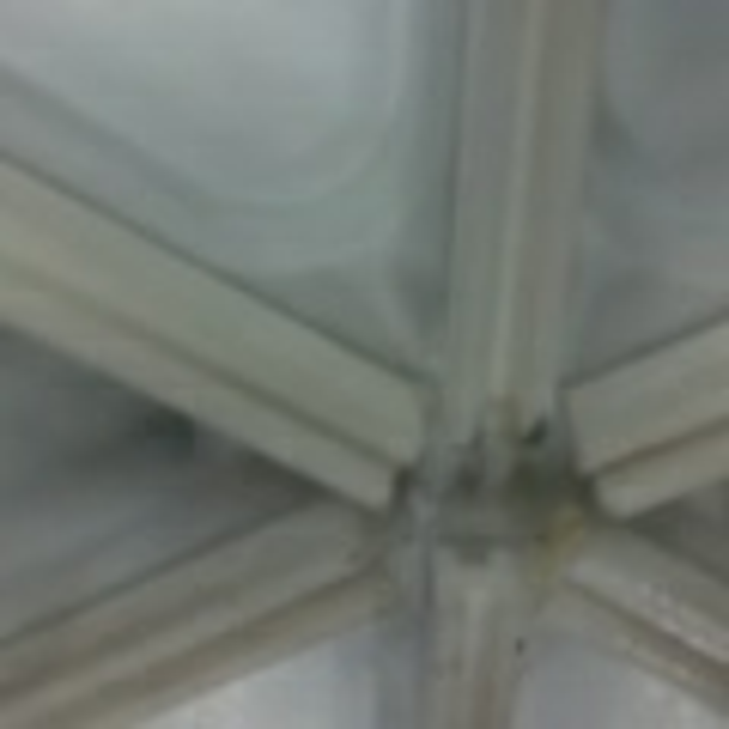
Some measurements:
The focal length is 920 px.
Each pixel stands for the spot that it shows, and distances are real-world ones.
how far away is point (410, 173) from point (337, 276)
No need to be exact.
1 cm

Point (294, 75) from point (197, 525), distance? No need to be exact.
4 cm

So how far is point (288, 367) from point (501, 179)? No need to be exact.
2 cm

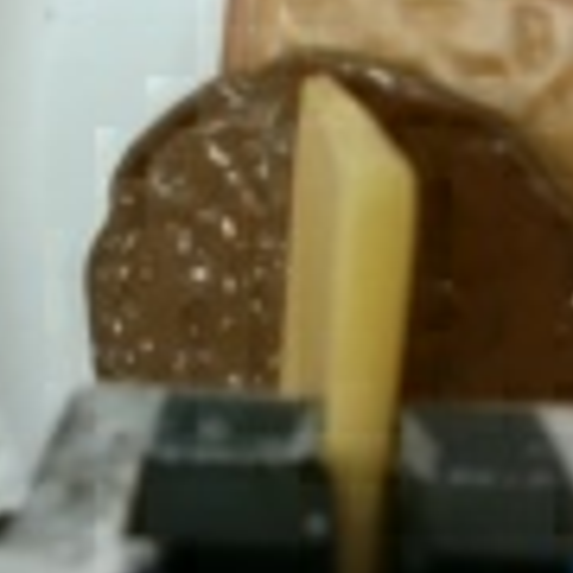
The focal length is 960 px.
how far away is point (245, 47) from point (143, 79)
No need to be exact.
4 cm

Point (493, 47) from point (3, 499), distance? No need to be exact.
12 cm

So how far is point (296, 117) from point (54, 92)? No need to be exact.
6 cm

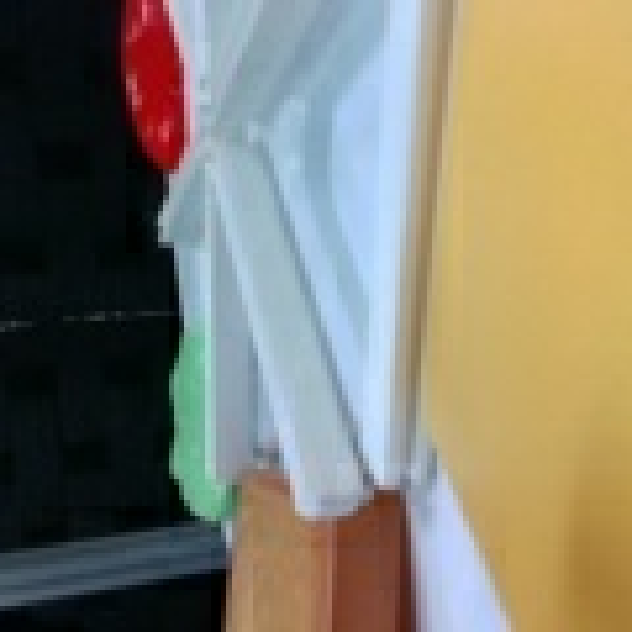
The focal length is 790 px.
how far away is point (508, 597) from point (234, 371)
No need to be exact.
12 cm

Point (323, 592) from point (18, 350), distance? No need to be exact.
56 cm

So how far is point (376, 560) from point (545, 392)? No need to be exact.
7 cm

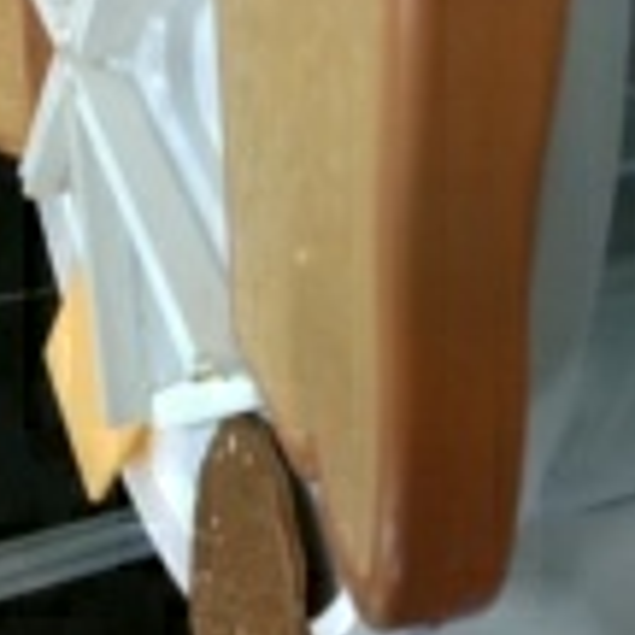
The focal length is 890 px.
how far away is point (61, 385) from point (573, 155)
No need to be exact.
25 cm

Point (273, 614) from point (38, 149), distance? No need to be exact.
15 cm

So how far is point (291, 220) from point (355, 20)? No need to be exact.
3 cm

